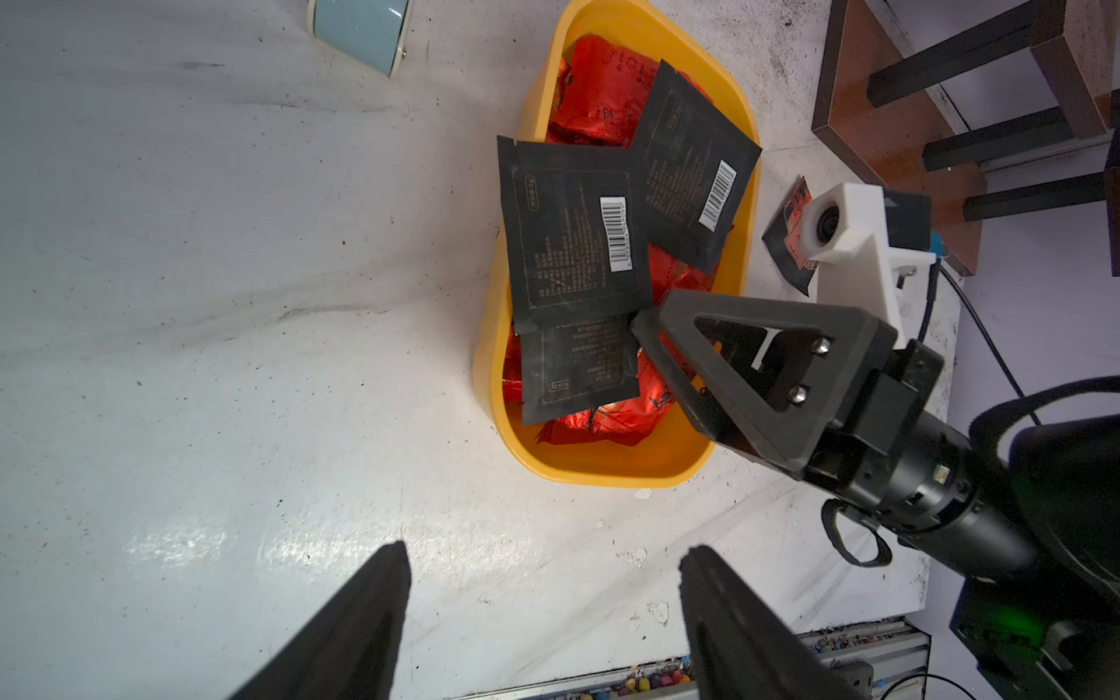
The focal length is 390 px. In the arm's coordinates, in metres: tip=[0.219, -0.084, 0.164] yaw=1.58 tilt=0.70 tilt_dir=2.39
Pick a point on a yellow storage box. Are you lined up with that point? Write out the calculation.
Yellow storage box: pixel (607, 473)
Spot straight below the gripper: (419, 444)
Offset right in the picture ≈ 0.084 m
Offset up in the picture ≈ -0.012 m
Picture right, in the arm's axes = (cos(yaw), sin(yaw)) = (cos(1.58), sin(1.58)) = (-0.009, 1.000)
Picture up, in the arm's axes = (-sin(yaw), cos(yaw)) = (-1.000, -0.009)
Move = offset right × picture right + offset up × picture up = 0.084 × (-0.009, 1.000) + (-0.012) × (-1.000, -0.009) = (0.011, 0.084) m
New position = tip + move = (0.219, -0.084) + (0.011, 0.084) = (0.230, 0.000) m
Distance to move = √(0.011² + 0.084²) = 0.085 m
Lined up (within 0.02 m)? 0.085 ≥ 0.02, so no
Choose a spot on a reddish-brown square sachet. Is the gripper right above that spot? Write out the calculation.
Reddish-brown square sachet: pixel (786, 228)
Spot straight below the gripper: (419, 444)
Offset right in the picture ≈ 0.345 m
Offset up in the picture ≈ 0.163 m
Picture right, in the arm's axes = (cos(yaw), sin(yaw)) = (cos(1.58), sin(1.58)) = (-0.009, 1.000)
Picture up, in the arm's axes = (-sin(yaw), cos(yaw)) = (-1.000, -0.009)
Move = offset right × picture right + offset up × picture up = 0.345 × (-0.009, 1.000) + 0.163 × (-1.000, -0.009) = (-0.166, 0.344) m
New position = tip + move = (0.219, -0.084) + (-0.166, 0.344) = (0.053, 0.260) m
Distance to move = √((-0.166)² + 0.344²) = 0.382 m
Lined up (within 0.02 m)? 0.382 ≥ 0.02, so no
